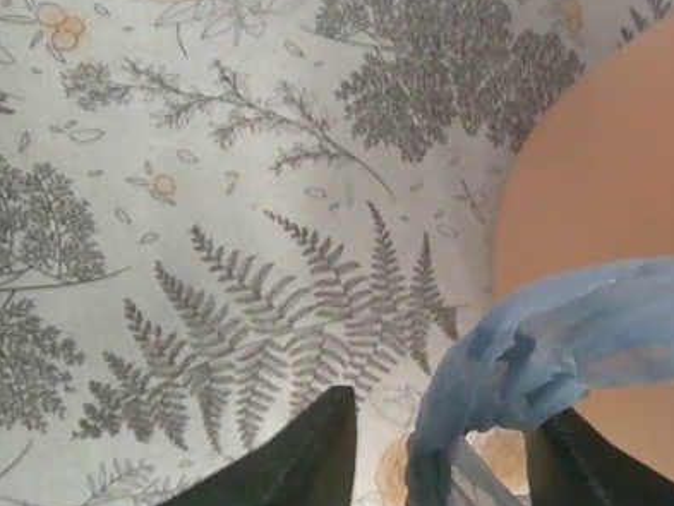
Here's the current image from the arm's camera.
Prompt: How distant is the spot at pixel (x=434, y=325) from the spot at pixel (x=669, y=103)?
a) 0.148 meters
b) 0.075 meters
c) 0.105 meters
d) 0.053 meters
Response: a

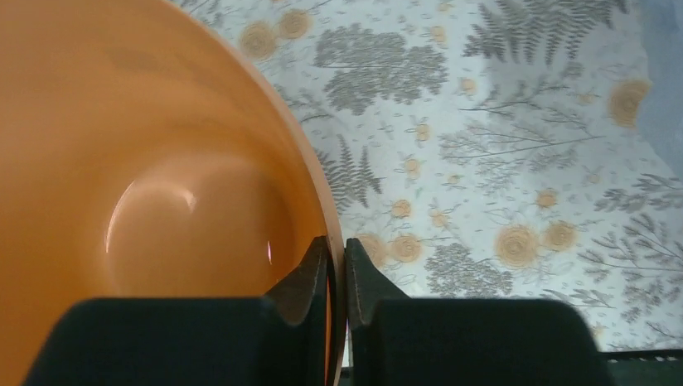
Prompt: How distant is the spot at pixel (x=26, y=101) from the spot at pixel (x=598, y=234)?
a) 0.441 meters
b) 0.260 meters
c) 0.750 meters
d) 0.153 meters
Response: a

